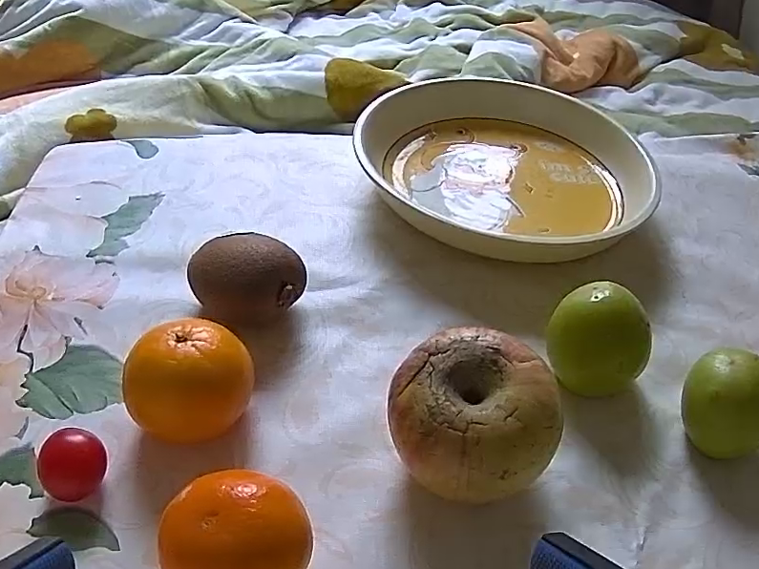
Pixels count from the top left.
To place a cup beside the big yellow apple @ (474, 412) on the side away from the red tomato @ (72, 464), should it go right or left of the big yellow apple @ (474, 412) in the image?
right

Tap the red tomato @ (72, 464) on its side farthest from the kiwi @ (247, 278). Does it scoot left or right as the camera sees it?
right

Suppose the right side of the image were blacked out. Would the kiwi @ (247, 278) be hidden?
no

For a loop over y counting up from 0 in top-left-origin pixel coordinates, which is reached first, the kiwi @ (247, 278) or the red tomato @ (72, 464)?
the kiwi

